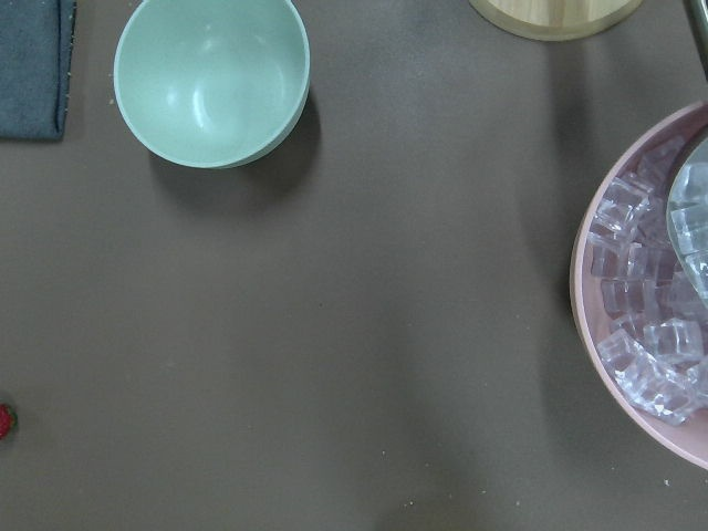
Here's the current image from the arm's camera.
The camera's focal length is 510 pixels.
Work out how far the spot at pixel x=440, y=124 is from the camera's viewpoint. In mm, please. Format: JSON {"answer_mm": 366}
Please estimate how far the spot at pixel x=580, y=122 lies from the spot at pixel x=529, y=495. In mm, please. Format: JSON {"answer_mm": 259}
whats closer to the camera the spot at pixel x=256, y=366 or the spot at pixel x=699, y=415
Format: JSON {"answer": "spot at pixel x=699, y=415"}
